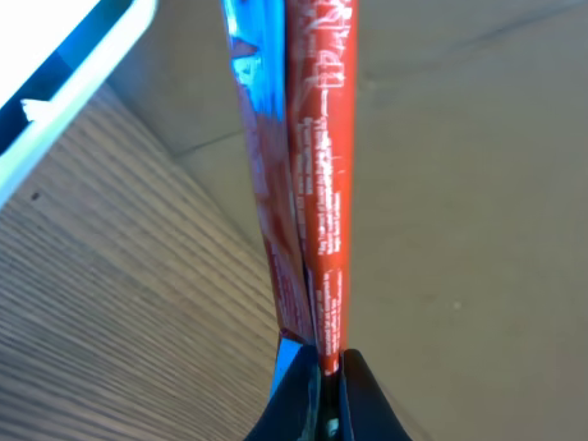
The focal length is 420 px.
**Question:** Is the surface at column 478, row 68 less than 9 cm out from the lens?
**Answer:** no

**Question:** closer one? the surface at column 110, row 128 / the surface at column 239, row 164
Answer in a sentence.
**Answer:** In the comparison between the surface at column 110, row 128 and the surface at column 239, row 164, the closer to the camera is the surface at column 110, row 128.

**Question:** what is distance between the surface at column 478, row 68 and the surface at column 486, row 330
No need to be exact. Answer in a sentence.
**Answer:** As the crow flies, the surface at column 478, row 68 to the surface at column 486, row 330 is 22 cm.

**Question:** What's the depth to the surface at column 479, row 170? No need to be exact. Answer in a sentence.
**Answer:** In camera coordinates, the surface at column 479, row 170 has a depth of 21 cm.

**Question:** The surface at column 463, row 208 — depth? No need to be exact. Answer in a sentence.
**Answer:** From the lens, the surface at column 463, row 208 is about 23 cm away.

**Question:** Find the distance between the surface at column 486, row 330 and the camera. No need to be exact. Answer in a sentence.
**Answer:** Looking through the camera, the surface at column 486, row 330 is about 32 cm away.

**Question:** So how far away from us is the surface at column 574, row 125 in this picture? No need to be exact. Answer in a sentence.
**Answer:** The depth of the surface at column 574, row 125 is 18 cm.

